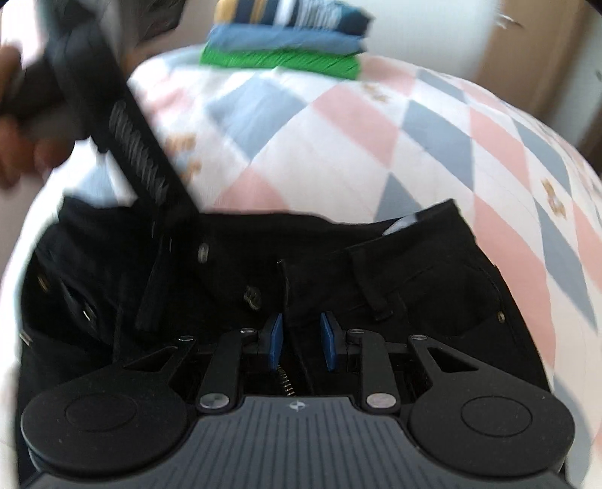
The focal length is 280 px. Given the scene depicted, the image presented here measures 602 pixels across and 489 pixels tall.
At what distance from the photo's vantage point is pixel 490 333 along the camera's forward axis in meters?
0.167

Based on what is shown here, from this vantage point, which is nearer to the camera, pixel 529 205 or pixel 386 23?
pixel 529 205

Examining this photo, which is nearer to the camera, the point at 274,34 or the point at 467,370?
the point at 467,370

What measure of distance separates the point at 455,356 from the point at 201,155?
9.13 inches

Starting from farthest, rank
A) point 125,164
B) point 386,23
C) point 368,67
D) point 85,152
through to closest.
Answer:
point 386,23
point 368,67
point 85,152
point 125,164

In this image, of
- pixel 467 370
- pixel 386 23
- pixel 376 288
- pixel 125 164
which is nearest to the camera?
pixel 467 370

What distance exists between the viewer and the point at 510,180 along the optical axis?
31.6cm

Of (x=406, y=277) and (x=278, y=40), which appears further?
(x=278, y=40)

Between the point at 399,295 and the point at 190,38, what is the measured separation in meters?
1.520

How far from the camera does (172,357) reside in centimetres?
7.5

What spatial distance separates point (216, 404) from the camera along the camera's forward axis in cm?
5.5

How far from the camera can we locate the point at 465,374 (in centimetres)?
6.0

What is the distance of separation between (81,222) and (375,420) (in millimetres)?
193

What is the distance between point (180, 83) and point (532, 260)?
499 mm

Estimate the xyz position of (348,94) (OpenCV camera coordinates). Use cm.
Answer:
(7.0, -24.0, 36.5)

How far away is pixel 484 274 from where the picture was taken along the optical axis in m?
0.193

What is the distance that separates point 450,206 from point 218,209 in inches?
7.42

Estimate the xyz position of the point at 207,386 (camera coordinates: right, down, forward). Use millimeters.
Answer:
(-23, 32, 62)

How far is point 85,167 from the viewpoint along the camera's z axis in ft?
0.615

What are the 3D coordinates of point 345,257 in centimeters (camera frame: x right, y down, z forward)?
(2.9, 0.0, 18.3)

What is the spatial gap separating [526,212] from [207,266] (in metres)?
0.387

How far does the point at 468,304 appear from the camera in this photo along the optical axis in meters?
0.177

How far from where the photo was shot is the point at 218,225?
0.174 meters
